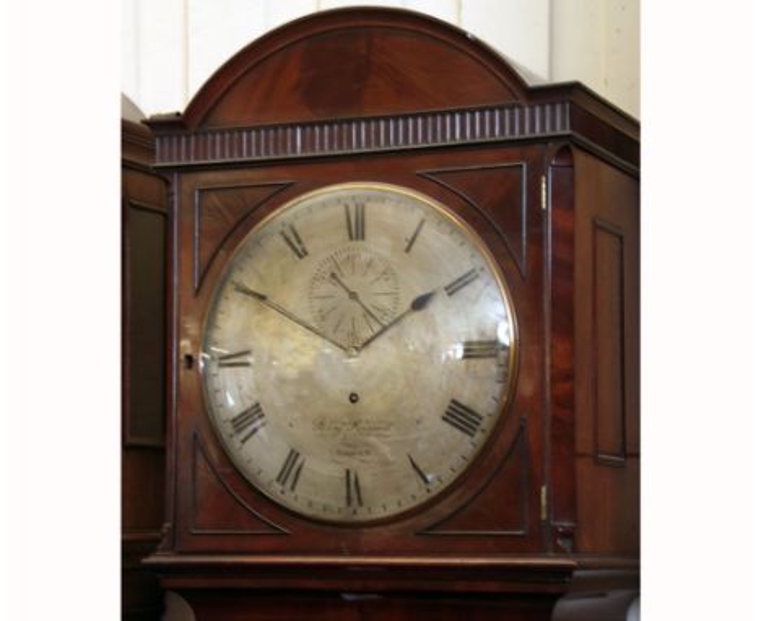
How wide is the circular dial near (358, 353), so I know how far to open the claw? Measure in metres. No need to be exact. Just the number. 0.3
